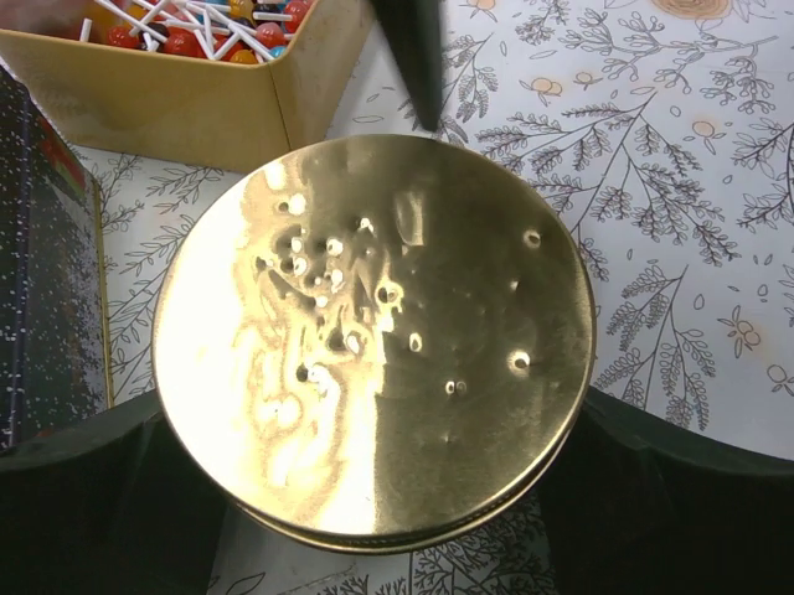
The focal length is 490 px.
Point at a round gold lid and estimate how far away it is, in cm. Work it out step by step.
Position in the image: (374, 325)
Opposite edges: (154, 342), (593, 335)
Size in the image = sqrt((593 - 154)^2 + (342 - 335)^2) = 439 px
Real size ≈ 7.8 cm
Depth = focal length * real size / size in the image = 490 * 7.8 / 439 = 8.7 cm
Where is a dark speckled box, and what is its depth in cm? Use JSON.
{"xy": [53, 362], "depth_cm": 12.3}
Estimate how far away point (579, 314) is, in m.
0.086
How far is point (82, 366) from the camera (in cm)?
13.8
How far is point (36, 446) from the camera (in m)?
0.076
